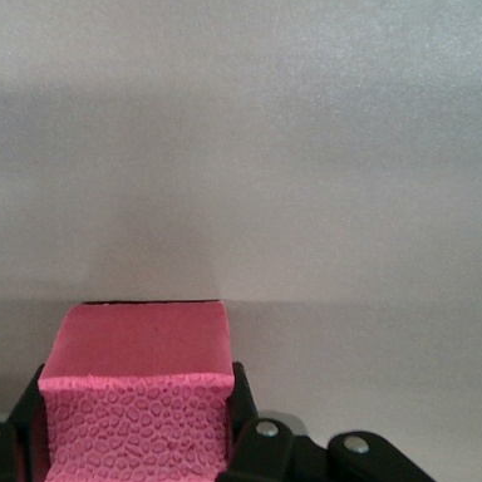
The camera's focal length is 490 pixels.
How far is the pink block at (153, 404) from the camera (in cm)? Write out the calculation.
True span ≈ 5.0 cm
Edges: (47, 404), (225, 404)
Apparent span = 225 - 47 = 178 px
Depth = focal length * true span / apparent span = 490 * 5.0 / 178 = 13.8 cm
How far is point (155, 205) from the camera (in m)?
0.181
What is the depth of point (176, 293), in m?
0.190
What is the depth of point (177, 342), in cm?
15.5
